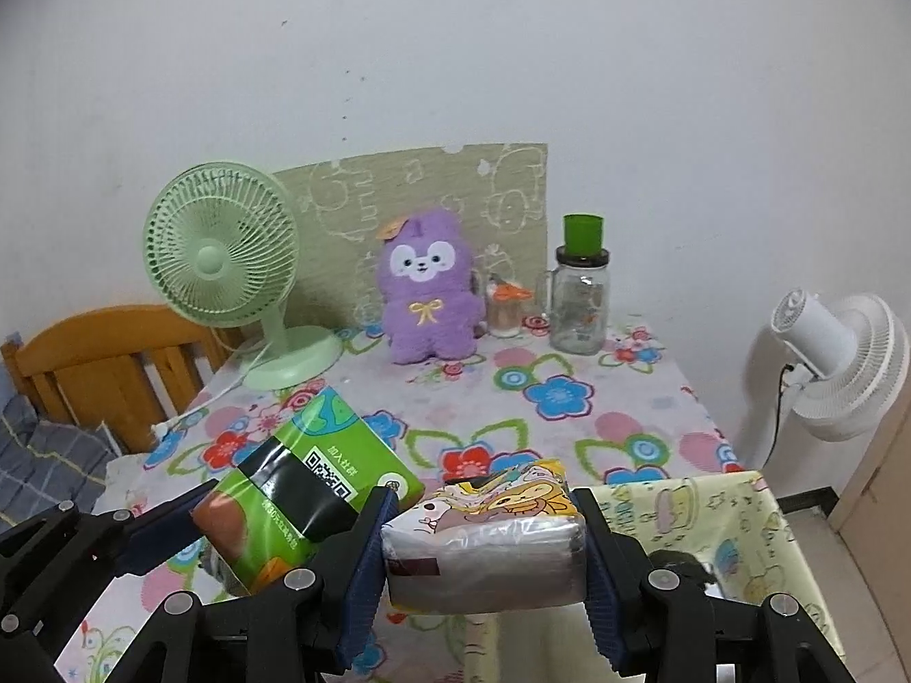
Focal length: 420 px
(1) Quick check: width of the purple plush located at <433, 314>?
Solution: 5.0 inches
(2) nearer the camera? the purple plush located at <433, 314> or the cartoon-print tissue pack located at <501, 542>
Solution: The cartoon-print tissue pack
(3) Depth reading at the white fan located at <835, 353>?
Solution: 20.8 inches
